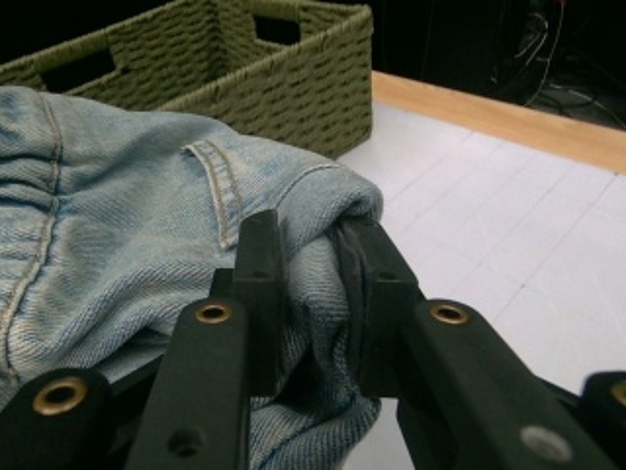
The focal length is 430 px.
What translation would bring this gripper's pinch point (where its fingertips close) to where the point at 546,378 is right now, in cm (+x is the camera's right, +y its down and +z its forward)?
(12.8, 7.2, 12.9)

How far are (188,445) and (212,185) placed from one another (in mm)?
108

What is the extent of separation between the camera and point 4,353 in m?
0.095

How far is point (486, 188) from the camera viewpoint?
36.0 centimetres

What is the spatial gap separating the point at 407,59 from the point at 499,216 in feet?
3.940

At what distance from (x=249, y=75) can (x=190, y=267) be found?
0.225m

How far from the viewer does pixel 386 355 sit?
8.2 centimetres

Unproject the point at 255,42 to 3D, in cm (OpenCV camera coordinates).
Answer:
(-6.8, -22.4, 49.0)

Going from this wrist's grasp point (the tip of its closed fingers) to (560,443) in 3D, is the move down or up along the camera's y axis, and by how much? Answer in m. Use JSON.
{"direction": "down", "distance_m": 0.016}

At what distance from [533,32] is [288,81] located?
1676mm

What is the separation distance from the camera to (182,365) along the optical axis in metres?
0.059

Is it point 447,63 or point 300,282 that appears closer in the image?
point 300,282

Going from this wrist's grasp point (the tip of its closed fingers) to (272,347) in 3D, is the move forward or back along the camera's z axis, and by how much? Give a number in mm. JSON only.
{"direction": "back", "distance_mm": 34}

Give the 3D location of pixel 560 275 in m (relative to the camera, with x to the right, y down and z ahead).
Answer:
(0.160, 0.026, 0.291)

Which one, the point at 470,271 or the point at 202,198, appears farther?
the point at 470,271

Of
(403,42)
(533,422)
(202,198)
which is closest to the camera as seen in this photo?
(533,422)

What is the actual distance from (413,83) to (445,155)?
0.191 meters

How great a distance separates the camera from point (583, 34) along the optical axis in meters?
1.628

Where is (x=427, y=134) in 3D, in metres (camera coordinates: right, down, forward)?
(0.111, -0.099, 0.430)

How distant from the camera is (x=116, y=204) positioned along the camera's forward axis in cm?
14.3

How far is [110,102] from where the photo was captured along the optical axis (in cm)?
48.0

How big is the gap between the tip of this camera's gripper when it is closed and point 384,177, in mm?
288

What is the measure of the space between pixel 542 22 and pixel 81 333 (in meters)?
1.931

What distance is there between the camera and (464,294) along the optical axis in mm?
287

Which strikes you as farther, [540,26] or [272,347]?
[540,26]

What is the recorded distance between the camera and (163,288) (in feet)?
0.381

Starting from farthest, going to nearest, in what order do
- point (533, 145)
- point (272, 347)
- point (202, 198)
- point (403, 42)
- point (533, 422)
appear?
point (403, 42)
point (533, 145)
point (202, 198)
point (272, 347)
point (533, 422)
